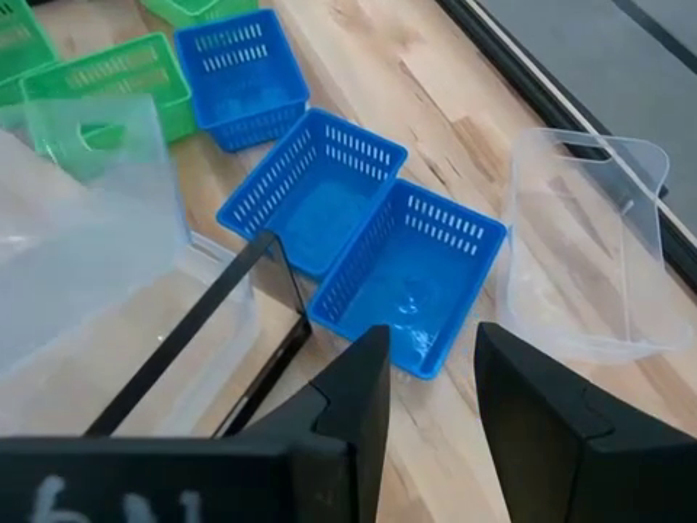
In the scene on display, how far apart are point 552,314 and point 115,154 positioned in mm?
465

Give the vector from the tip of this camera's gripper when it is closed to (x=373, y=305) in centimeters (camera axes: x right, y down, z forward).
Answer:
(0.5, 2.2, 33.1)

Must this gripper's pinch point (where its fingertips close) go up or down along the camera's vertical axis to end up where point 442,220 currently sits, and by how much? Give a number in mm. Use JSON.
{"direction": "up", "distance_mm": 58}

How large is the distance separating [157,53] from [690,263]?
0.60 meters

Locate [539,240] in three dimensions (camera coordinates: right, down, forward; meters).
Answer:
(0.191, -0.021, 0.457)

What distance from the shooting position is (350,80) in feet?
1.90

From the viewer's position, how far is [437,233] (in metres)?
0.46

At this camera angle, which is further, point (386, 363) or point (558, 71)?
point (558, 71)

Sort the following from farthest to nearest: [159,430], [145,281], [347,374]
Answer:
[145,281] → [159,430] → [347,374]

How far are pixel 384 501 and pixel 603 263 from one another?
11.74 inches

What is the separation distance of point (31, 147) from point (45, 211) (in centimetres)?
9.1

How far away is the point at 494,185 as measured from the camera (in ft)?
1.62

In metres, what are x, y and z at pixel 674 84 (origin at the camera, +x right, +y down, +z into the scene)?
(1.276, -0.692, 1.736)

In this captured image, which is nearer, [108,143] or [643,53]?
[108,143]

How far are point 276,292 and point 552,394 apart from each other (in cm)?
32.3

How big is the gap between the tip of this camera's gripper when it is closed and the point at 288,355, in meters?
0.31

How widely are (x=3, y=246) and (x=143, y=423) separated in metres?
0.22

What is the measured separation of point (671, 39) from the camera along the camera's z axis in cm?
185.1

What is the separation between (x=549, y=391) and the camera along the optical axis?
68mm

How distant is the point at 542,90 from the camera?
21.03 inches

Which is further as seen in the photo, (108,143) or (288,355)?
(108,143)

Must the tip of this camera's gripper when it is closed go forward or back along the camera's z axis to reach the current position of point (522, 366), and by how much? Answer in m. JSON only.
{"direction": "back", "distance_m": 0.030}

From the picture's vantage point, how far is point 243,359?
39.2 centimetres

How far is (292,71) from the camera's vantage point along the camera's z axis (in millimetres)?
529

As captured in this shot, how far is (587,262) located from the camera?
0.44m

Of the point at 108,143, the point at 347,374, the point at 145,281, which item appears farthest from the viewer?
the point at 108,143

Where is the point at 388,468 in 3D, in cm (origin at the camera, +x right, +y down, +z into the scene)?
(3.3, 16.6, 37.5)
